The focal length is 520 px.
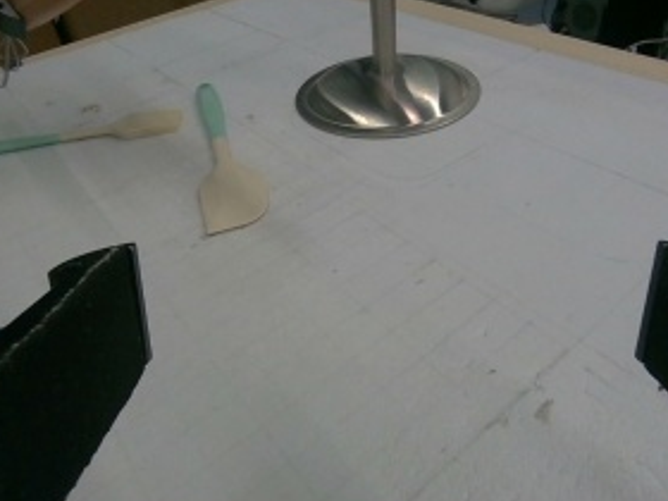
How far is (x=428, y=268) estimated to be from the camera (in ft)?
0.87

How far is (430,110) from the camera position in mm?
376

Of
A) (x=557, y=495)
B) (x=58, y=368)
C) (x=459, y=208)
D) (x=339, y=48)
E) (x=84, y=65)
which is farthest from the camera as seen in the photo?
(x=84, y=65)

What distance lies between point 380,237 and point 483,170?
0.09m

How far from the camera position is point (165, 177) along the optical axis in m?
0.36

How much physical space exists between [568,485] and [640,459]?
0.03 meters

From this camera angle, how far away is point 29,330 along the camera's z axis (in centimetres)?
6.3

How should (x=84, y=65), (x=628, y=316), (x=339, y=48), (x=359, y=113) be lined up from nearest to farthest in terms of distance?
(x=628, y=316)
(x=359, y=113)
(x=339, y=48)
(x=84, y=65)

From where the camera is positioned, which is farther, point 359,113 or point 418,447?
point 359,113

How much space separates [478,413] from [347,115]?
0.813 ft

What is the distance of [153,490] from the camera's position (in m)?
0.19

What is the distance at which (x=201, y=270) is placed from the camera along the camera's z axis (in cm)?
28.0

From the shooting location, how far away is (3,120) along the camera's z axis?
456 mm

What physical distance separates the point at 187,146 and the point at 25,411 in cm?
34.6

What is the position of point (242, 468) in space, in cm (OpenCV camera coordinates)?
(-3.4, 8.2, 19.6)

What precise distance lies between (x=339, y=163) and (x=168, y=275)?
0.442 feet

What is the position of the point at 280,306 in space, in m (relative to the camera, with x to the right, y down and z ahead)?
(-0.026, 0.027, 0.255)

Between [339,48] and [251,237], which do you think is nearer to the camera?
[251,237]

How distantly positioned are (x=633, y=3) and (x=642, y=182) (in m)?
1.47

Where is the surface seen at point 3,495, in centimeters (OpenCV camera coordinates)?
(-3.6, 2.7, 5.7)

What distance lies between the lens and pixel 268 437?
0.669 feet

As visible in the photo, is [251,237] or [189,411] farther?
[251,237]

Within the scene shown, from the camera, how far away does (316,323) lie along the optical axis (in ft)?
0.80
